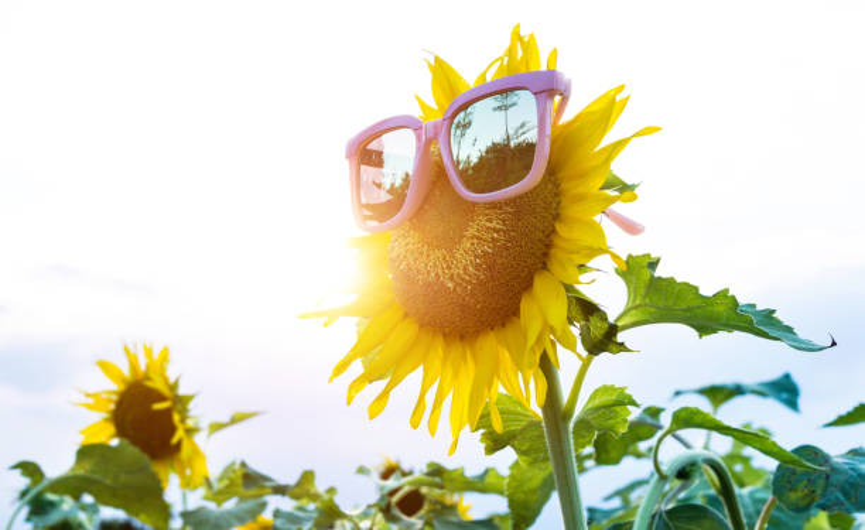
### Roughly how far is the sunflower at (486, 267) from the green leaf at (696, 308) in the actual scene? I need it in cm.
12.1 centimeters

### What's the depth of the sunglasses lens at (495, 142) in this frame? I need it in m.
0.674 meters

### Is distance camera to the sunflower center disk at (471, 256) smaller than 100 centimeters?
yes

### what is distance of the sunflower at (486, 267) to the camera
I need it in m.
0.674 meters

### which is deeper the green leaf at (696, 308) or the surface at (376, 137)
the surface at (376, 137)

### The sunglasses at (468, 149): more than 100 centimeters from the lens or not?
no

